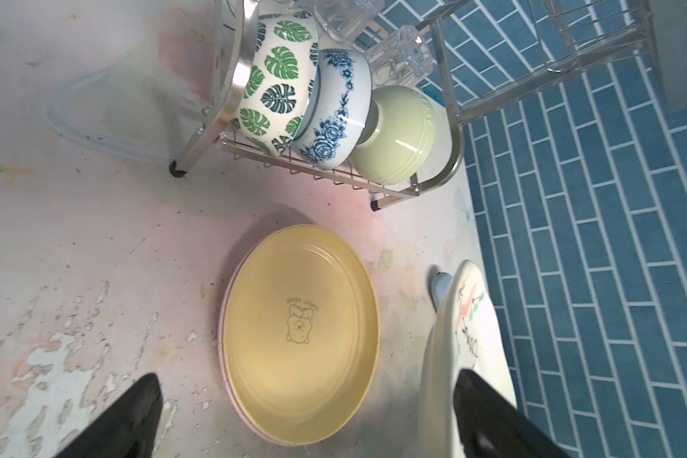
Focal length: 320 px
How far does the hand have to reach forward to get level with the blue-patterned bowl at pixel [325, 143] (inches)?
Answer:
9.0 in.
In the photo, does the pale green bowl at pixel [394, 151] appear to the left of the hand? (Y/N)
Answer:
N.
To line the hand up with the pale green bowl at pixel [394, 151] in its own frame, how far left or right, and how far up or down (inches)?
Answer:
Right by 4.1 in and down by 1.0 in.
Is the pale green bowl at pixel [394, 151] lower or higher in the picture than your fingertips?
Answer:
Higher.
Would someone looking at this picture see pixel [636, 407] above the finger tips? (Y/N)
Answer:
N.
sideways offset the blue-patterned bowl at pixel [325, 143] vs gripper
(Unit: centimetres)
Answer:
Right by 2.2 cm.
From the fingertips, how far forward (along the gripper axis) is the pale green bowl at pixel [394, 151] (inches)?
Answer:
11.0 in.
